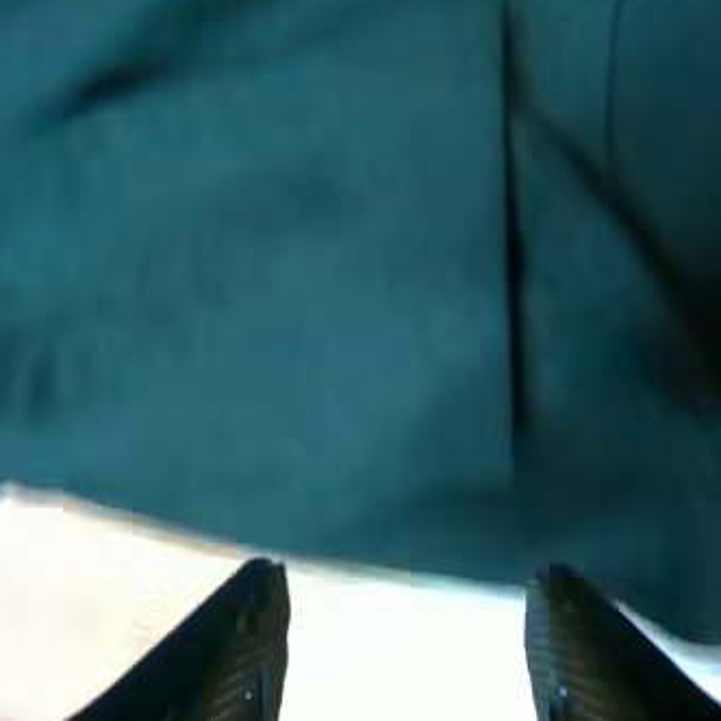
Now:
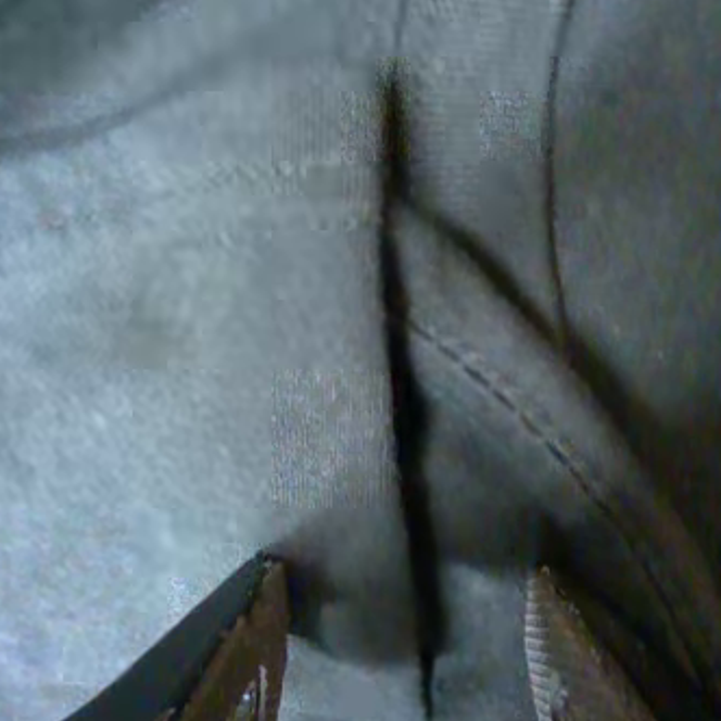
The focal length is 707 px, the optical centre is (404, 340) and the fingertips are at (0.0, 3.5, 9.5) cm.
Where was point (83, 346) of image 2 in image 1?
[266, 212]
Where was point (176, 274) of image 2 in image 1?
[344, 159]
